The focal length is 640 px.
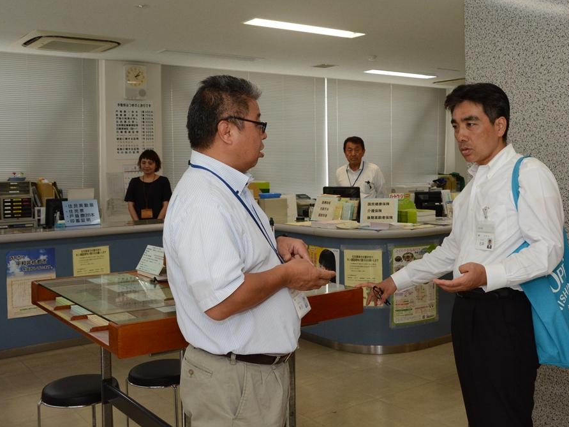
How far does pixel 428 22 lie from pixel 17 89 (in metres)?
4.79

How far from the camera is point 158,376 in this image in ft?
9.17

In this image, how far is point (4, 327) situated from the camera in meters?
4.62

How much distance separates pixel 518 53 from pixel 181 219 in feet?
5.22

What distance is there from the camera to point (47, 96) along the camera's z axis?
7.85 m

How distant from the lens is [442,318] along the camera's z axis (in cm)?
500

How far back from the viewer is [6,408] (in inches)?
149

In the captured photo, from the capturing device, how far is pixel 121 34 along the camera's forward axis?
6489 millimetres

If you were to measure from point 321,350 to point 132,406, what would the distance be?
245cm

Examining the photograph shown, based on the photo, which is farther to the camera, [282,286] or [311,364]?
[311,364]

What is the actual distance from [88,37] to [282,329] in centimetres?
566

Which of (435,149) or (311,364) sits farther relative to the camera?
(435,149)

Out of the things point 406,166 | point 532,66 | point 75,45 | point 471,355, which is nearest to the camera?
point 471,355

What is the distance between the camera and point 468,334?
2057 millimetres

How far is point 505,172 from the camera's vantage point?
2.01 m

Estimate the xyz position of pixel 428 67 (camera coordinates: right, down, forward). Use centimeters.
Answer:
(203, -206, 905)

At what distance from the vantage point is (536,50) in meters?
2.45

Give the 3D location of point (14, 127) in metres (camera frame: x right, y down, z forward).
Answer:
(-3.20, -1.02, 7.62)

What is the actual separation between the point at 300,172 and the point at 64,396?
7.61m

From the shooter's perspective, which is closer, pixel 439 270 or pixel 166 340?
pixel 166 340

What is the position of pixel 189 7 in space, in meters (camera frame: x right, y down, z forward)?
(-0.80, -1.74, 5.42)

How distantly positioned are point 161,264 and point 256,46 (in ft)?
16.5

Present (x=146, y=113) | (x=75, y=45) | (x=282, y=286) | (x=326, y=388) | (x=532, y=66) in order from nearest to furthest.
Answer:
(x=282, y=286) < (x=532, y=66) < (x=326, y=388) < (x=75, y=45) < (x=146, y=113)
